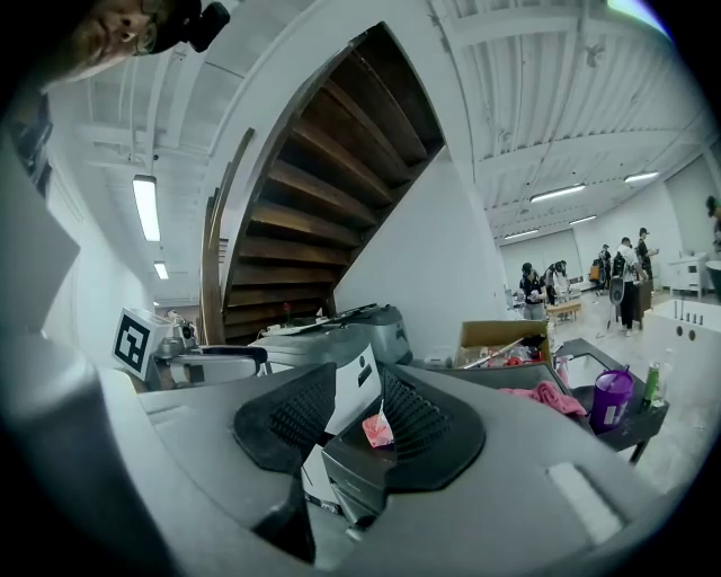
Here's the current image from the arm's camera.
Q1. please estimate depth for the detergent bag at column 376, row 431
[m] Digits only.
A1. 0.318

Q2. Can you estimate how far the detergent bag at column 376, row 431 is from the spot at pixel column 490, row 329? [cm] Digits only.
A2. 92.8

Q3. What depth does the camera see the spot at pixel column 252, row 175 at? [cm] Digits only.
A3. 76.4

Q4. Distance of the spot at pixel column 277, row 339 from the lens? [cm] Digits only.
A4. 71.5

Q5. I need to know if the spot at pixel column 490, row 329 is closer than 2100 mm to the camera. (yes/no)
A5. Yes.

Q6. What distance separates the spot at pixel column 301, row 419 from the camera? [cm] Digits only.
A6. 6.3

